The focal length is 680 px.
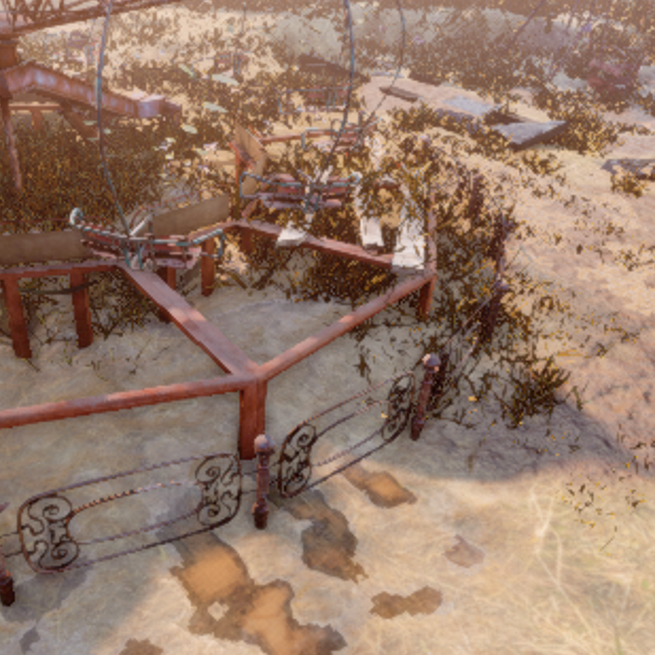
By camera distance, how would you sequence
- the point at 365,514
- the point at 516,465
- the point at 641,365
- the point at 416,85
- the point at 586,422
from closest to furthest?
1. the point at 365,514
2. the point at 516,465
3. the point at 586,422
4. the point at 641,365
5. the point at 416,85

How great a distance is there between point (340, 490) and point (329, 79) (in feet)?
57.5

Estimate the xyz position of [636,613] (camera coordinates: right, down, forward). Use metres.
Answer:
(2.36, 2.20, 5.05)

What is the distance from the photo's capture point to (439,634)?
15.8 feet

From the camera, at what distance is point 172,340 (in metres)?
8.19

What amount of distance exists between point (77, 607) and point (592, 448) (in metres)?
4.87

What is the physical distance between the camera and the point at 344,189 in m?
7.94

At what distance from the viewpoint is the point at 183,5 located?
81.5 ft

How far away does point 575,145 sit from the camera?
56.7 feet

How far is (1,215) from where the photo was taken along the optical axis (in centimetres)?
982

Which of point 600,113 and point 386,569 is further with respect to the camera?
point 600,113

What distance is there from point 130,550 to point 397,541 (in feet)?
7.20

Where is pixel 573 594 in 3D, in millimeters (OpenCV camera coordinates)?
(1927, 2113, 5203)

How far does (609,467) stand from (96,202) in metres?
7.59

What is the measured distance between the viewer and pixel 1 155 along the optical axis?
11048 millimetres

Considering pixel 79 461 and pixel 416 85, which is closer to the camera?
pixel 79 461

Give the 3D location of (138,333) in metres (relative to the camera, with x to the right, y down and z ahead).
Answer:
(-2.31, 0.11, 8.26)

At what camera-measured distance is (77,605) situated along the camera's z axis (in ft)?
15.7

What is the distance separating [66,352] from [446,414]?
447 centimetres

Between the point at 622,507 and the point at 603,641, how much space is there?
1444mm

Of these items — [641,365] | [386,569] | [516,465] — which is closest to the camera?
[386,569]

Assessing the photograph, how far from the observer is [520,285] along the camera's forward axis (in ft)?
31.5

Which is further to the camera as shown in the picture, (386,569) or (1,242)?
(1,242)
